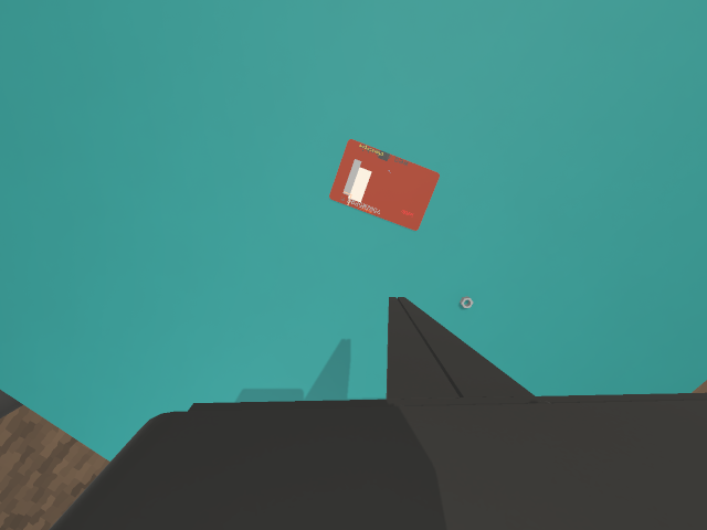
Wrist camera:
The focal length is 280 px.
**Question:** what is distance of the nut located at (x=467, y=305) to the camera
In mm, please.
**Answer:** Somewhere near 269 mm.

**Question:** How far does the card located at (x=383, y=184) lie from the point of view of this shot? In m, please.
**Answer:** The depth is 0.251 m.

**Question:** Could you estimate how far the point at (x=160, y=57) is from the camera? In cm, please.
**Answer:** I'd say 23.3 cm.

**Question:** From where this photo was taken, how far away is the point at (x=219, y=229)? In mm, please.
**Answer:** Somewhere near 258 mm.

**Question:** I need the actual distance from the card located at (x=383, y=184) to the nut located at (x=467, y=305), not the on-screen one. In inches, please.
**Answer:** roughly 5.4 in

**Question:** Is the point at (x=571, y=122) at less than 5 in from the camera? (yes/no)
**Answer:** No

